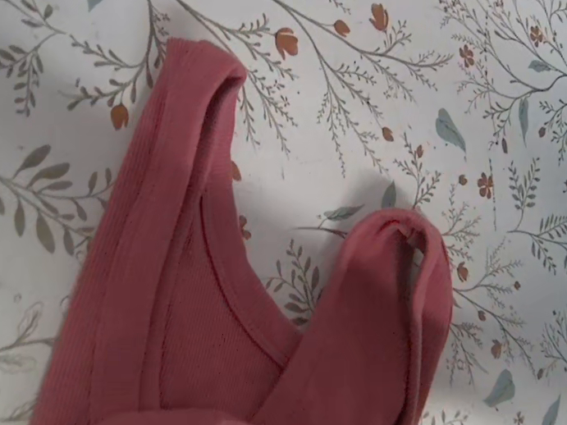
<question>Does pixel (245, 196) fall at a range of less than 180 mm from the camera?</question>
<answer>No.</answer>
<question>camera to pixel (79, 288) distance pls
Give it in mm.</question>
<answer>210 mm.</answer>
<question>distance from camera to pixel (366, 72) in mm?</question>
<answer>324 mm.</answer>
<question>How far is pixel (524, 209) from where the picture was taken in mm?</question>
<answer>403 mm.</answer>
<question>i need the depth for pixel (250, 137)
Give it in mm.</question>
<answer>270 mm.</answer>
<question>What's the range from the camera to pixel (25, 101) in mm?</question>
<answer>211 mm.</answer>
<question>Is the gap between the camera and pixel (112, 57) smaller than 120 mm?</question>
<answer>No.</answer>
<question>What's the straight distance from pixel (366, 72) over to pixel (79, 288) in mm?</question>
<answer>198 mm.</answer>
